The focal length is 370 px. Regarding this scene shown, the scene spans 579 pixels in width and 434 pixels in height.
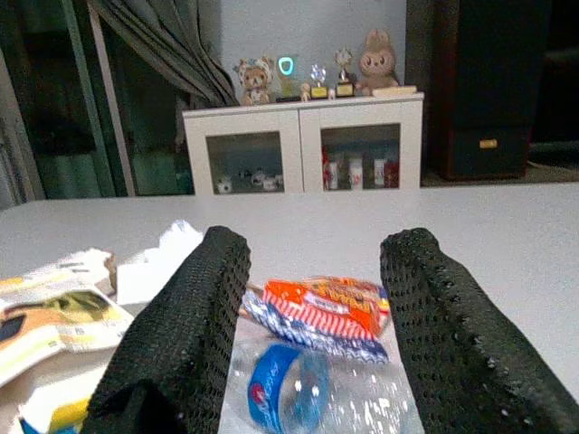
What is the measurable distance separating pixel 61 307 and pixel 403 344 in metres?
0.28

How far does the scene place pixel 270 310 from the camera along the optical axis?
280 millimetres

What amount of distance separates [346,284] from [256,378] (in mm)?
144

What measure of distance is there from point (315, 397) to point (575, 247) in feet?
1.25

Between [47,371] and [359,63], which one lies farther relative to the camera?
[359,63]

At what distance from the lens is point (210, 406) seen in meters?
0.07

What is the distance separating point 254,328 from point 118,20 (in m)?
1.51

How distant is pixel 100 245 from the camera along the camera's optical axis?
551 millimetres

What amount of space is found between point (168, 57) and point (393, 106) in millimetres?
895

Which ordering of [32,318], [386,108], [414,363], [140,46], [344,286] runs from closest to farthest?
[414,363] → [32,318] → [344,286] → [386,108] → [140,46]

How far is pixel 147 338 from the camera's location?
0.06 metres

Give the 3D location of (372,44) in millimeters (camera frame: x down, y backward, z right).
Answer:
(-622, -1349, 305)

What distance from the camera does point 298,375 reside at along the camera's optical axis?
209mm

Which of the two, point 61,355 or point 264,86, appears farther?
point 264,86

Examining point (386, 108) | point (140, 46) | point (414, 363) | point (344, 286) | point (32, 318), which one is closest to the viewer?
point (414, 363)

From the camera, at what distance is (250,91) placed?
139.1 centimetres

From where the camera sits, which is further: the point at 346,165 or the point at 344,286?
the point at 346,165

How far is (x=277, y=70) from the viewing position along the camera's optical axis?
1412 millimetres

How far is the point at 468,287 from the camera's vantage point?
0.234 feet

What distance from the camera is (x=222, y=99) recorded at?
4.887ft

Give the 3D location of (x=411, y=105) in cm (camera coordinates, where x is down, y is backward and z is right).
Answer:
(-32.4, -110.2, 36.7)

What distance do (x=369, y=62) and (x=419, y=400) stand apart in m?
1.42

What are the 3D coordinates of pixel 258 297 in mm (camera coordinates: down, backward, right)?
(69, -293, -25)
